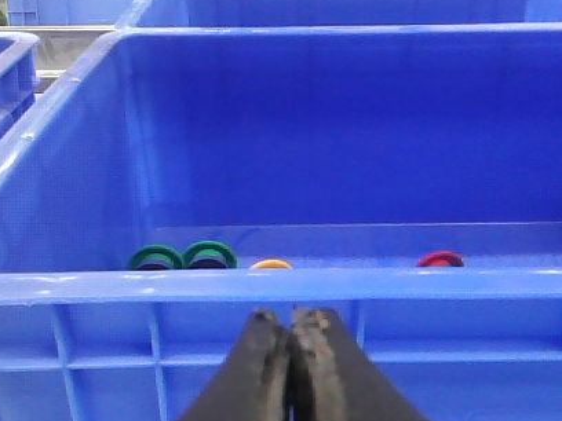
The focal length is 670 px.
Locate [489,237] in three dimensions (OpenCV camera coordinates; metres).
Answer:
(0.164, 0.021, 0.530)

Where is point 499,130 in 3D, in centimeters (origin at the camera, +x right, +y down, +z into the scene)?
(16.5, -6.1, 51.0)

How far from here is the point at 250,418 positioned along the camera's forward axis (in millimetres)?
80

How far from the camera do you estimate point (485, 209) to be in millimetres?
542

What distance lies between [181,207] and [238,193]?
0.048 meters

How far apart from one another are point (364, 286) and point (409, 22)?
654 millimetres

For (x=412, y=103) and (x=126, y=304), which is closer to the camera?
(x=126, y=304)

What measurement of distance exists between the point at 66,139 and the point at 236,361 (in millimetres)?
279

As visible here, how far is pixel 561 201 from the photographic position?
0.539 meters

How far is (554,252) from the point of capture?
0.510m

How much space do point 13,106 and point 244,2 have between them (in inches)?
16.63

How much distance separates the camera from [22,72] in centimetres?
43.8

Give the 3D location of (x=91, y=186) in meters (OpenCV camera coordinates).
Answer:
(-0.108, -0.014, 0.388)

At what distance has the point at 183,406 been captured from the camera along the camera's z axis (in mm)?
226

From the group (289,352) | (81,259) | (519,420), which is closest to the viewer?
(289,352)

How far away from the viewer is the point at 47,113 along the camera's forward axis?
0.334 metres

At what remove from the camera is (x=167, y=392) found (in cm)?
22.3

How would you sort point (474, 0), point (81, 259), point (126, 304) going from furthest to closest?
point (474, 0), point (81, 259), point (126, 304)

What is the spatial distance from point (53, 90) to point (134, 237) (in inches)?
5.83

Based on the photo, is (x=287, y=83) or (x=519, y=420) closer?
(x=519, y=420)

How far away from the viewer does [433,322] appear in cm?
21.3

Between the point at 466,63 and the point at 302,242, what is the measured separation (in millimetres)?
180

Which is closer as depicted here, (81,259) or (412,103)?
(81,259)
